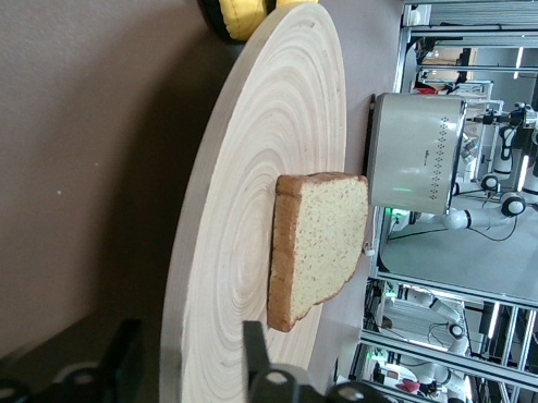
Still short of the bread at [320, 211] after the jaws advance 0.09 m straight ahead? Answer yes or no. Yes.
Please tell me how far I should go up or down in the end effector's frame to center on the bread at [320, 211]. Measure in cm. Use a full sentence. In the tool frame, the vertical correction needed to align with the bread at [320, 211] is 3.0 cm up.
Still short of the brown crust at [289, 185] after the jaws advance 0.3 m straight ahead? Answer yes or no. No.
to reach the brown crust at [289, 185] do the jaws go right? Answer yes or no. Yes.
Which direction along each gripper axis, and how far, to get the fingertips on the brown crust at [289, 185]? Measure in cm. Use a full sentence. In the gripper's frame, the offset from the fingertips to the brown crust at [289, 185] is 5.5 cm to the right, 5.2 cm up and 11.3 cm forward.
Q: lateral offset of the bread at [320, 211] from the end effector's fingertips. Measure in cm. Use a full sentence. Relative to the jaws, the side-to-side position of the bread at [320, 211] is 8.3 cm to the right.
